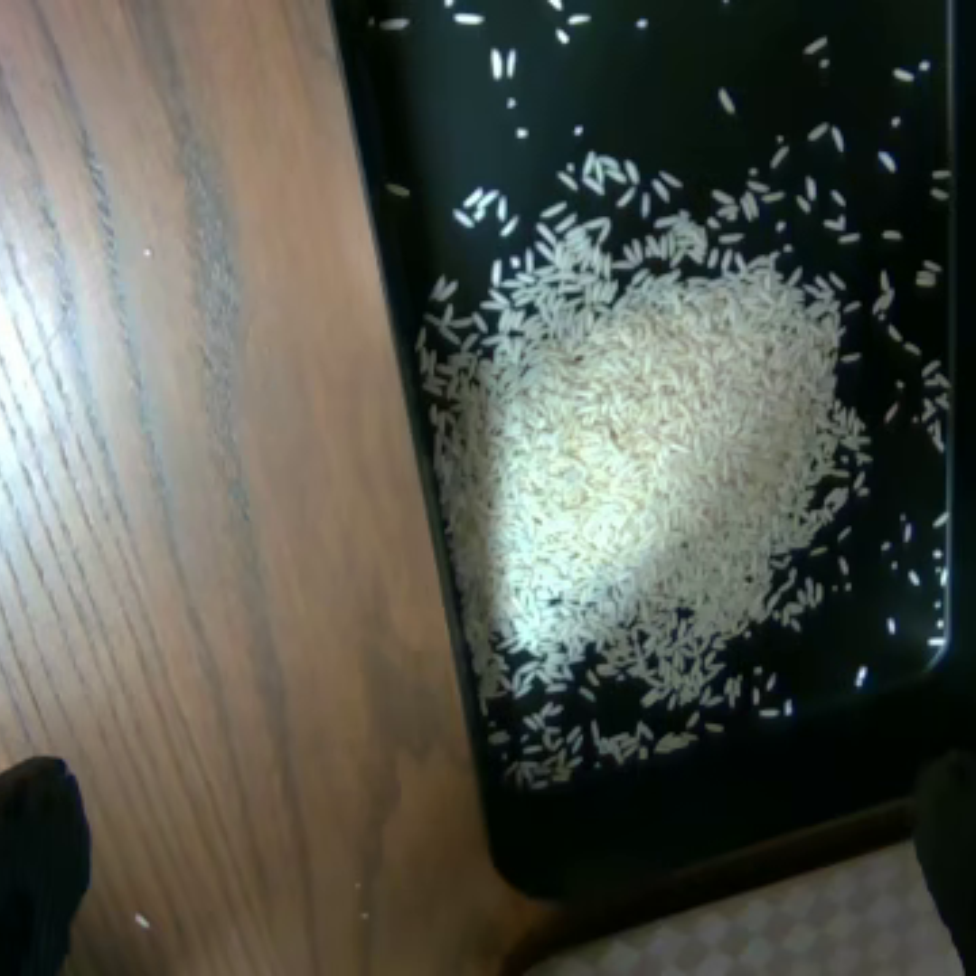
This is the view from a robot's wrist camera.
**In gripper terms, how much left/right and up/down until the tool tip points at the black tray @ (586, 836) (cm)? Tell me briefly.**
I'd say 3.0 cm right and 15.0 cm down.

**find the forward offset of the black tray @ (586, 836) from the fingertips along the gripper's axis
Report lengths in cm. Tell me briefly.**
13.3 cm ahead.

